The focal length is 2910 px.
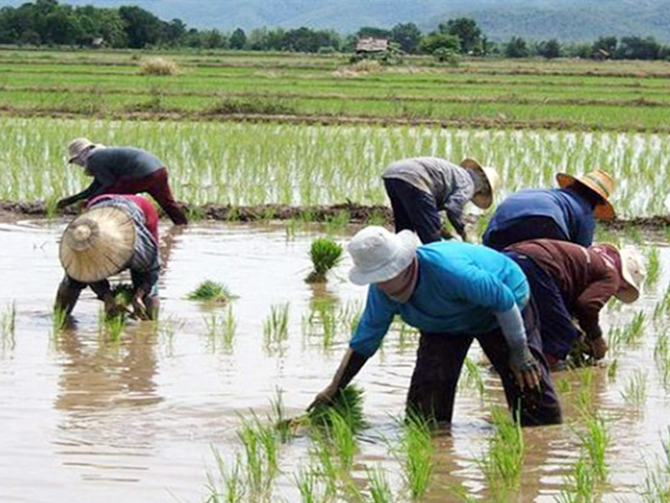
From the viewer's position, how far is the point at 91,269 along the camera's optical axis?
13775mm

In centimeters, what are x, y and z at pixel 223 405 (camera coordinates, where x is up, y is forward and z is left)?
(-59, 1112, 43)

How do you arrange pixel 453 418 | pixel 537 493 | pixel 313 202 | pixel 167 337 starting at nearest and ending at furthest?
pixel 537 493
pixel 453 418
pixel 167 337
pixel 313 202

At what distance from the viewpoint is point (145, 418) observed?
10.6 metres

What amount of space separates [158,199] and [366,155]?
27.6 feet

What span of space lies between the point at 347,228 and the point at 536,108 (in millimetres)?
21788

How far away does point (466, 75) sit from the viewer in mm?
67433

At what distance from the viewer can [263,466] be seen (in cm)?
901

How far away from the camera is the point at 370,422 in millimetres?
10500

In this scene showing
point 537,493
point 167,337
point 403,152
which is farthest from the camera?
point 403,152

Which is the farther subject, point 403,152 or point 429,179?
point 403,152

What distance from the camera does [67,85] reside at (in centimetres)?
5026

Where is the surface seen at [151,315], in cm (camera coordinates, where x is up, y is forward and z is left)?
(-31, 1438, 91)

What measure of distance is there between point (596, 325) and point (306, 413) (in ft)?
7.55

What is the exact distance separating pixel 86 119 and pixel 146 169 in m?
18.1

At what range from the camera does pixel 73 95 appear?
43.9 meters

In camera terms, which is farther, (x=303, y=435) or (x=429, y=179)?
(x=429, y=179)

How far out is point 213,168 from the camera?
88.0 ft

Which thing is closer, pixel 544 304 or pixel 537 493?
pixel 537 493

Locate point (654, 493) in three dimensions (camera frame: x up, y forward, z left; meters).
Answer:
(-0.72, 8.67, -0.95)

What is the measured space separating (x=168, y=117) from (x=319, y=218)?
53.5 ft

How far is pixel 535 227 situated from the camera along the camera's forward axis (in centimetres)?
1223

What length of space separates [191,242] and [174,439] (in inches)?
396
